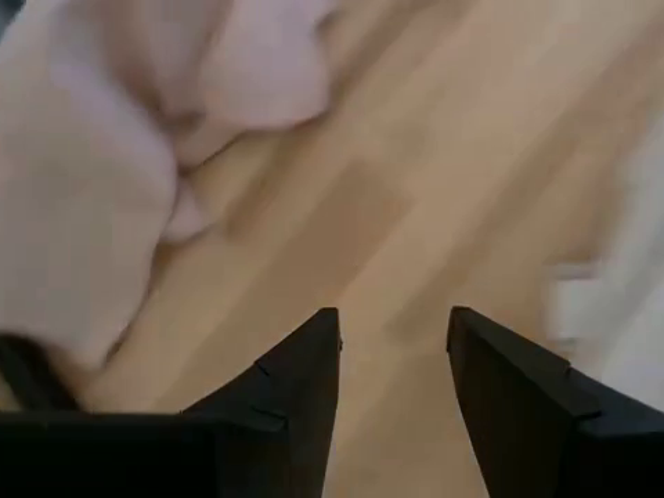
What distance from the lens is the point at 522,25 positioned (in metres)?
0.223

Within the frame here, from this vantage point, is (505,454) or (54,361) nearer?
(505,454)

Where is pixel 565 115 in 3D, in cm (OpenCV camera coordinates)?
(11.1, -6.3, 21.0)

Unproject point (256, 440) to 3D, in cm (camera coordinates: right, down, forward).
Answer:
(-0.8, 2.0, 4.6)

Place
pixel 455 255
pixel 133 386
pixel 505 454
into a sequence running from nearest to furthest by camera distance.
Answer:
pixel 505 454 < pixel 455 255 < pixel 133 386

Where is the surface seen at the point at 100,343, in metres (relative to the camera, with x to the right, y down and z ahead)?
(-0.141, 0.058, 0.274)

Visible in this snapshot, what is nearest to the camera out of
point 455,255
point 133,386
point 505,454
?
point 505,454

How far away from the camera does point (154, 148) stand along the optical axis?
0.799 ft

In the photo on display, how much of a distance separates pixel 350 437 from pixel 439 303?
0.262ft

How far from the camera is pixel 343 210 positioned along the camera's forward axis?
239mm

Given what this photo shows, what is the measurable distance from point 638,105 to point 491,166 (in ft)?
0.225

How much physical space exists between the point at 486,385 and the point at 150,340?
234 mm

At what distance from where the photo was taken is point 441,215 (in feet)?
0.728

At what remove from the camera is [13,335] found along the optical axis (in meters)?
0.286

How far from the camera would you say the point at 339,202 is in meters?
0.241

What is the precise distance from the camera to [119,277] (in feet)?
0.861

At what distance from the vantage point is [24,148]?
0.767ft

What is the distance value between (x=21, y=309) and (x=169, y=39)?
0.182 meters

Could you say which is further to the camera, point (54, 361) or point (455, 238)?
point (54, 361)

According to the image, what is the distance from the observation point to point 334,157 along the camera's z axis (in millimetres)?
246

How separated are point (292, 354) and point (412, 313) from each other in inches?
5.91

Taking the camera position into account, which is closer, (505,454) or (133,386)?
(505,454)

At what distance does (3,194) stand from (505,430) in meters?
0.277
